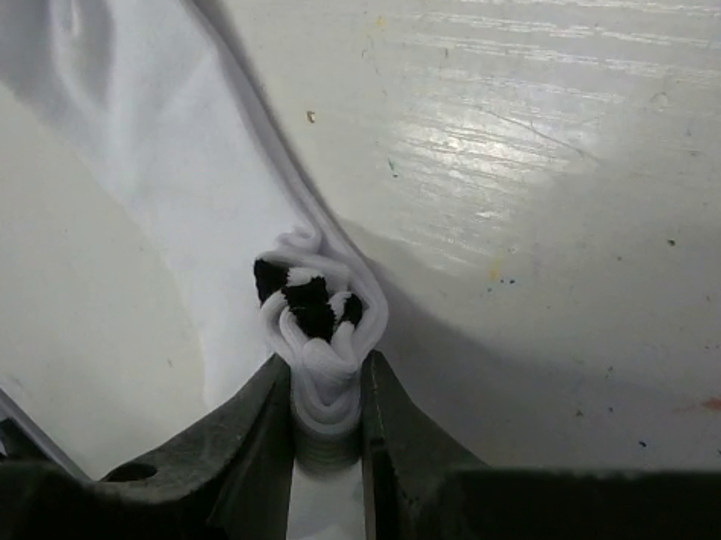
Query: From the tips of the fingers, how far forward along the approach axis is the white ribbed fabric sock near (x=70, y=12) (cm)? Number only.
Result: 8.8
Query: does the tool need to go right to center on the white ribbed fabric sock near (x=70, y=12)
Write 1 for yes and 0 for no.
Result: 0
